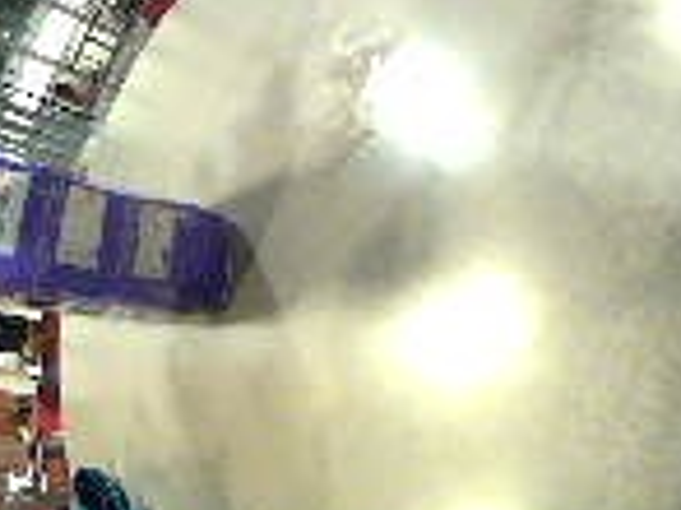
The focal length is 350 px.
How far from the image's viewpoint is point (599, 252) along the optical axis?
5.8cm

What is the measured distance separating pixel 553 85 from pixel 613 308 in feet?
0.176

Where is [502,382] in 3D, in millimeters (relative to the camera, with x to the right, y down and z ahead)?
(34, 28, 68)

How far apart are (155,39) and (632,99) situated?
0.597m

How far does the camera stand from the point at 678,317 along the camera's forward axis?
0.151ft

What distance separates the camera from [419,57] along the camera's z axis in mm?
97

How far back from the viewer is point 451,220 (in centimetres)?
8.2

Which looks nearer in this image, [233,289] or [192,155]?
[233,289]

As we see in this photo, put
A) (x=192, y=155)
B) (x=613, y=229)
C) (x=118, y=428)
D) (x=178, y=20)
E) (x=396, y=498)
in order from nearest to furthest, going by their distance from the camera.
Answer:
(x=613, y=229), (x=396, y=498), (x=192, y=155), (x=118, y=428), (x=178, y=20)

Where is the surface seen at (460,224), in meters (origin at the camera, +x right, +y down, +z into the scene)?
(0.029, -0.007, 0.081)

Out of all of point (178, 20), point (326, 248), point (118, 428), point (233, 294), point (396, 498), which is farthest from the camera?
point (178, 20)

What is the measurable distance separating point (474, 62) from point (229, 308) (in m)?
0.128

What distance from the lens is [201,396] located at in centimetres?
15.1

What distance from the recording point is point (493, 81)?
0.079m

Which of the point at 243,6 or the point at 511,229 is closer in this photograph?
the point at 511,229

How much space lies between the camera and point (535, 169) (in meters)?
0.069

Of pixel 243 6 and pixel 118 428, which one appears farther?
pixel 118 428

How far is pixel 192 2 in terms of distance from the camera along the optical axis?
1.114ft

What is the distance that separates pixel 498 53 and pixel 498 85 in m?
0.011

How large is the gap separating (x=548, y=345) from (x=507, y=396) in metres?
0.014

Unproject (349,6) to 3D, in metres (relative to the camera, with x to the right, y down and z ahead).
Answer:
(0.001, -0.104, 0.126)

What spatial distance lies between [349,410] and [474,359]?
4.0 cm

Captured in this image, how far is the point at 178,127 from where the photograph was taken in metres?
0.235
